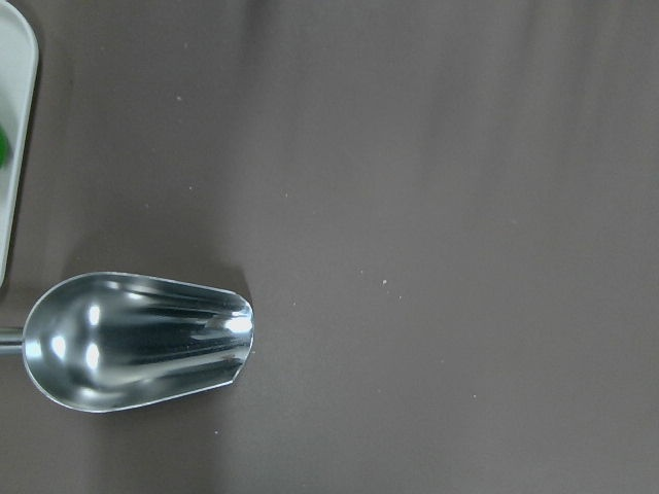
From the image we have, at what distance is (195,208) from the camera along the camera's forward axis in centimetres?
35.1

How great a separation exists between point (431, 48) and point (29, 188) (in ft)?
1.01

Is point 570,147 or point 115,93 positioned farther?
point 570,147

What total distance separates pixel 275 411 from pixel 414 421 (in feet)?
0.37

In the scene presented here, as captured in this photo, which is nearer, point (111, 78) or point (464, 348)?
point (111, 78)

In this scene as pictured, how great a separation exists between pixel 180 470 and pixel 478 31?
0.41 metres

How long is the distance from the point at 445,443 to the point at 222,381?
188mm

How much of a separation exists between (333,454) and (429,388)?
95mm

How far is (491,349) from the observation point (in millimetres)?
382

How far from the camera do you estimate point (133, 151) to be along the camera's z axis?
0.34 metres

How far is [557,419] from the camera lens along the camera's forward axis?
0.39 metres

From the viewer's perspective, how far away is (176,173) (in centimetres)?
34.7

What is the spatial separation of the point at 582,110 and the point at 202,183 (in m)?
0.29

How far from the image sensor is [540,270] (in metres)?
0.38

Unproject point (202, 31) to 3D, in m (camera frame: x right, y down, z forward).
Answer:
(-0.091, -0.151, 0.335)

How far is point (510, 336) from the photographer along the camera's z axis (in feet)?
1.25

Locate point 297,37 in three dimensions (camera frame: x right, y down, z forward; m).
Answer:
(-0.024, -0.149, 0.340)

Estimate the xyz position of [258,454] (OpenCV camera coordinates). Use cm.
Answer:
(-5.7, 16.7, 38.0)

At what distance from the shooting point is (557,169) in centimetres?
36.7

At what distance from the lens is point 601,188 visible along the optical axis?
371mm
